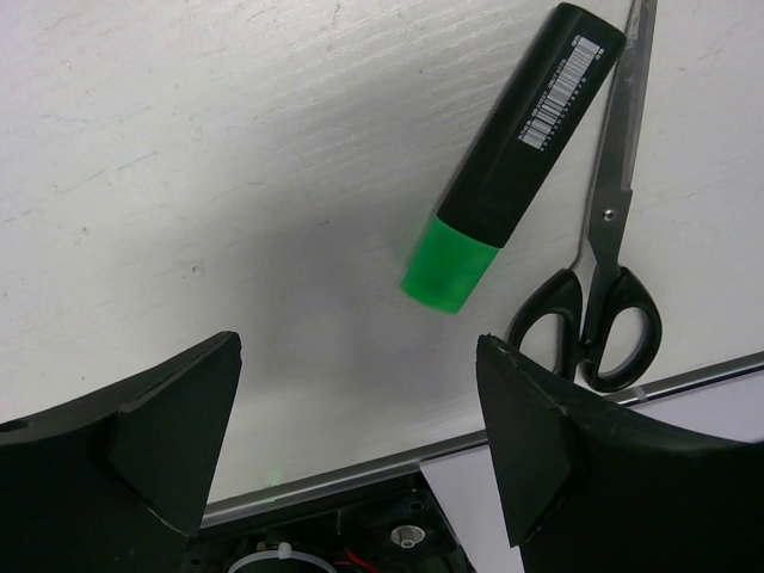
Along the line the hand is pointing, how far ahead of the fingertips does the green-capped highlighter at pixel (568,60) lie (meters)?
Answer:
0.056
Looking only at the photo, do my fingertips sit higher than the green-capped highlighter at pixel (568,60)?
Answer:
no
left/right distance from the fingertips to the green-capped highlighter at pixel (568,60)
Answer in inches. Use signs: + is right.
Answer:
2.4
